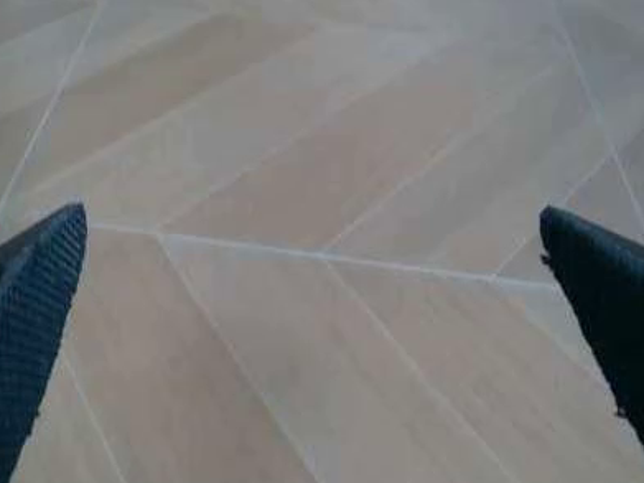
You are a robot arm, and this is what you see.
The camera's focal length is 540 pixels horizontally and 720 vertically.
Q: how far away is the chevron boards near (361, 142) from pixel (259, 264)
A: About 8.7 inches
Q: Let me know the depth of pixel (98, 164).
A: About 26.7 inches
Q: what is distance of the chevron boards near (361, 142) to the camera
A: About 29.6 inches
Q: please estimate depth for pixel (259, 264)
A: About 24.4 inches
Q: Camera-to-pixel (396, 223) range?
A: About 26.7 inches
